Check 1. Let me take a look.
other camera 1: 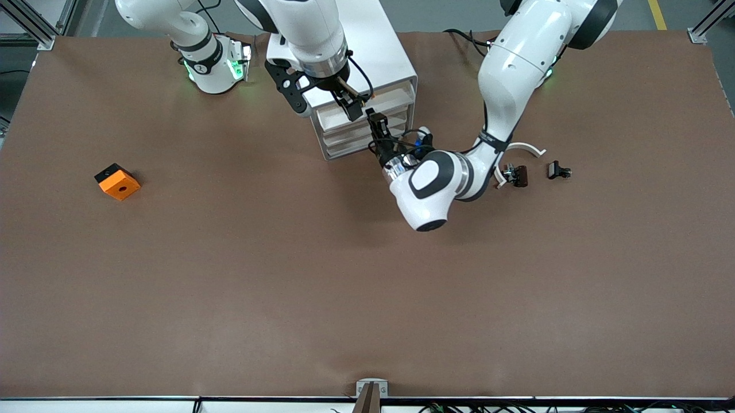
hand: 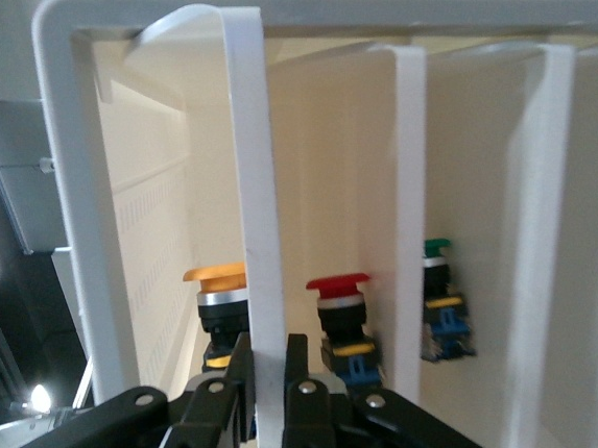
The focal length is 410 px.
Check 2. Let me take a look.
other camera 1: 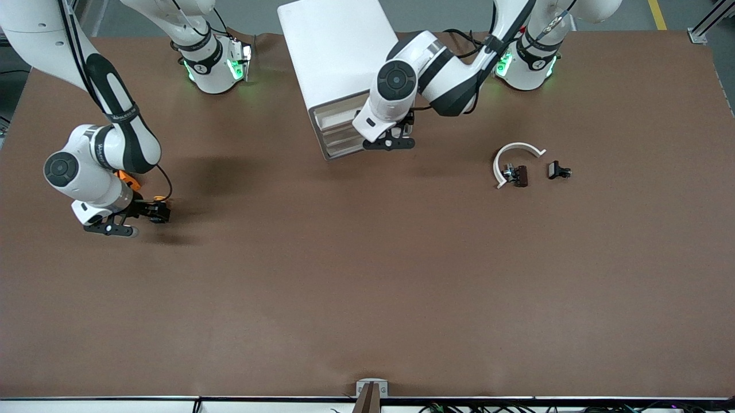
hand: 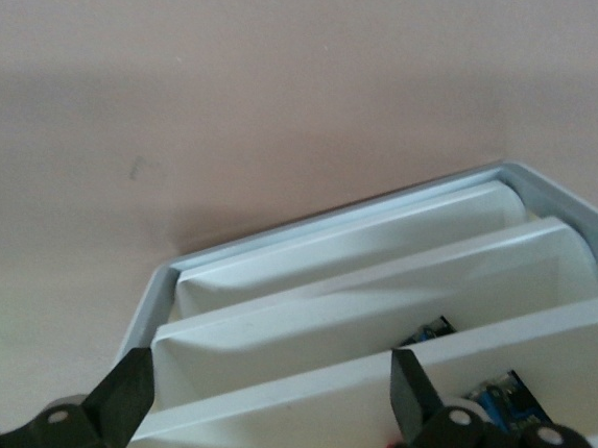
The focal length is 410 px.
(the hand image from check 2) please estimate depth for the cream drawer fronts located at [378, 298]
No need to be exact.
24 cm.
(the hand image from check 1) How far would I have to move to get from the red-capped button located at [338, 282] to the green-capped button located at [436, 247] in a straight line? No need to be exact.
8 cm.
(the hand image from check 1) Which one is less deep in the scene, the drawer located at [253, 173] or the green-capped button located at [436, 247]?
The drawer.
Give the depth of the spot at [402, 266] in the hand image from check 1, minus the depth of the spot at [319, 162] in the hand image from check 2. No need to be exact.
-12 cm.
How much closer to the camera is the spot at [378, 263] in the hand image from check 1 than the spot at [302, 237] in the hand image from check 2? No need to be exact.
10 cm.
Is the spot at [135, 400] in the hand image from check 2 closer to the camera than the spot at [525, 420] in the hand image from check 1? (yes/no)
Yes.
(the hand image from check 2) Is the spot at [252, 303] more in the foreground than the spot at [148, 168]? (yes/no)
Yes.
